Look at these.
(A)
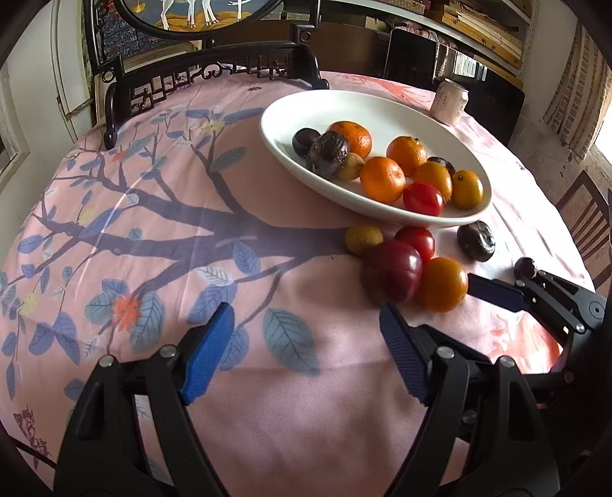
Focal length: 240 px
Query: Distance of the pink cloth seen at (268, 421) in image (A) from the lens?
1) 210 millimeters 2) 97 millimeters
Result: 2)
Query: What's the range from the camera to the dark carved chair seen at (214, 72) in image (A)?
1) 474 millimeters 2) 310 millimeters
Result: 2)
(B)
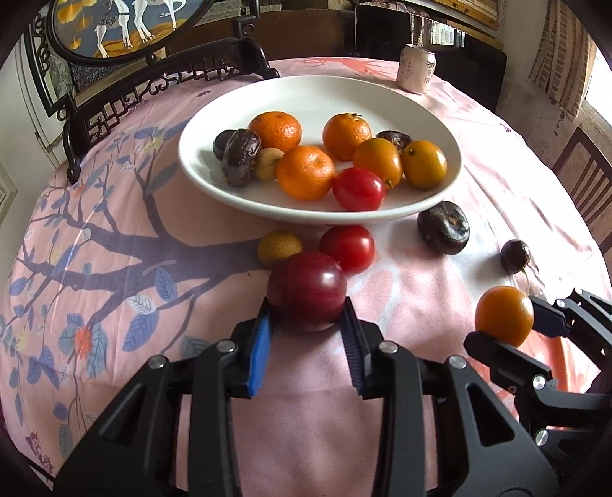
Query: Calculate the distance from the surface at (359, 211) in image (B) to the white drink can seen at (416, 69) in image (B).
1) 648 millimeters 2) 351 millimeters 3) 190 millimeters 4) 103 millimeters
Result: 2)
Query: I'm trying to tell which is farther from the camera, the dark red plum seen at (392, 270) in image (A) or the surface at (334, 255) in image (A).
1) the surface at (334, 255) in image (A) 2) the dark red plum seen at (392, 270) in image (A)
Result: 1)
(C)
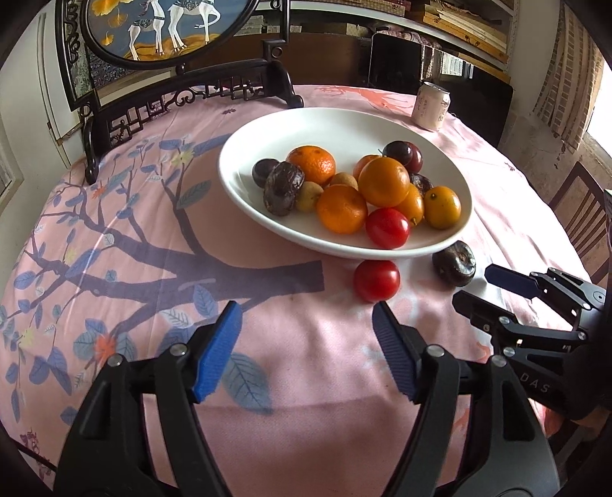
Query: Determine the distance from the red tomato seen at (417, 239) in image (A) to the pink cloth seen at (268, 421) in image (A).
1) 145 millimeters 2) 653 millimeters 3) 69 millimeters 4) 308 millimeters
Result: 1)
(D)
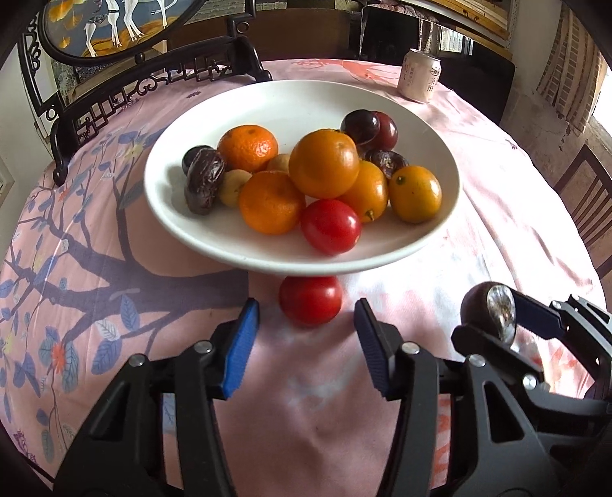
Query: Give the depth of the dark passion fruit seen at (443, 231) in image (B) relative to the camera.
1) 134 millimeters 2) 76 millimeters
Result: 1)
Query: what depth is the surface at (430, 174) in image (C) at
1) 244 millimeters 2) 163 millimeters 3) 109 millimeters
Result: 1)
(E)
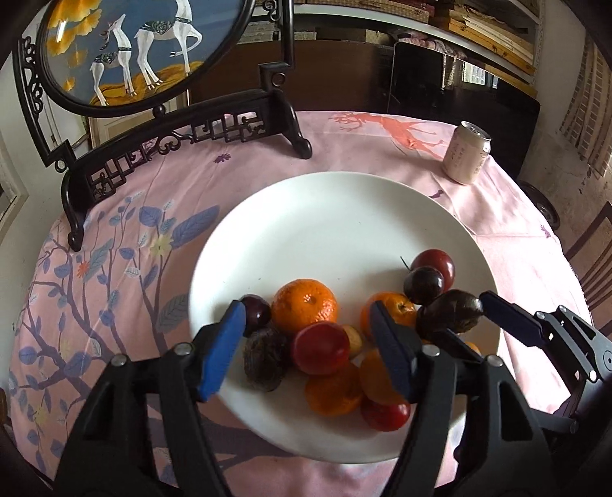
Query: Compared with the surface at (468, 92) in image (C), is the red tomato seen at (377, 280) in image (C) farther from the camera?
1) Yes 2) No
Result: 2)
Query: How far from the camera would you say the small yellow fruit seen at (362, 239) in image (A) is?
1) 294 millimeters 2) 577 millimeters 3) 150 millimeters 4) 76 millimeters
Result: 3)
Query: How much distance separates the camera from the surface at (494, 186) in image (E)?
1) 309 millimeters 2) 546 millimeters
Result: 1)
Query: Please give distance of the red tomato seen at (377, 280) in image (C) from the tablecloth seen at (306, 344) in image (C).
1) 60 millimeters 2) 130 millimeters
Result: 1)
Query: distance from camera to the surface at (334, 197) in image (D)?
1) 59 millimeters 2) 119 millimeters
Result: 2)
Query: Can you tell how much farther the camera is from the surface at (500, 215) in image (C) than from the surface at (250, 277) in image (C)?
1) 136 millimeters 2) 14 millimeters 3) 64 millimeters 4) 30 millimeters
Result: 3)
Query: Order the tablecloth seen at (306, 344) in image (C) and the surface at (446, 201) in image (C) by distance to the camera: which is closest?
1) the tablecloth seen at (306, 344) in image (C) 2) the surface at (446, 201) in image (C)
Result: 1)
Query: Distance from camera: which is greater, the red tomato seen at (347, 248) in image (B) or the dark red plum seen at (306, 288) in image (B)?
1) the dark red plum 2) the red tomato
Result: 2)
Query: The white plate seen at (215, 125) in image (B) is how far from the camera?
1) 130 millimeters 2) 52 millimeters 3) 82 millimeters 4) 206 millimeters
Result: 4)
